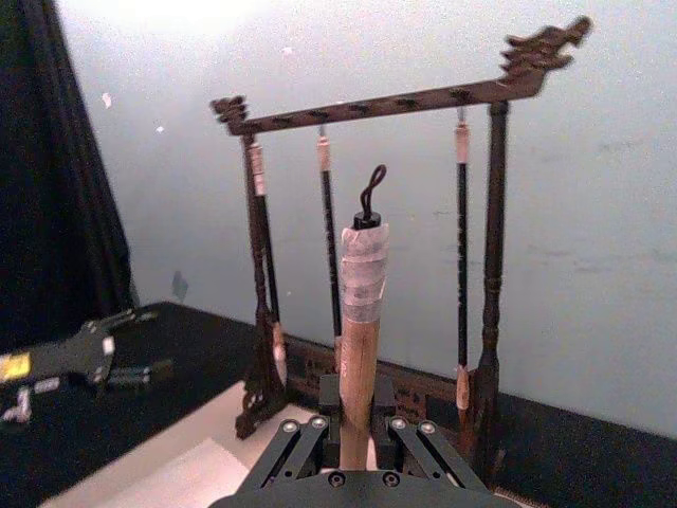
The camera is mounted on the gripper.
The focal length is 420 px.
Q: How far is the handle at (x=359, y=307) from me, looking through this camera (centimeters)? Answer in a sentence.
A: From the viewpoint of this photo, the handle at (x=359, y=307) is 12.3 centimeters away.
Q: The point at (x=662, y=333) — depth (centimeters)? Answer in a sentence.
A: The point at (x=662, y=333) has a depth from the camera of 39.9 centimeters.
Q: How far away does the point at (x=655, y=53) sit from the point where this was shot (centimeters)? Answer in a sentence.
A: The depth of the point at (x=655, y=53) is 34.9 centimeters.
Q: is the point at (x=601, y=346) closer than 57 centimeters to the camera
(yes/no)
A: yes
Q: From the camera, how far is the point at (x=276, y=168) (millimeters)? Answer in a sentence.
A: The point at (x=276, y=168) appears at a camera distance of 646 millimeters.
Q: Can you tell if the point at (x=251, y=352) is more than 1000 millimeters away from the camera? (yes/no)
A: no
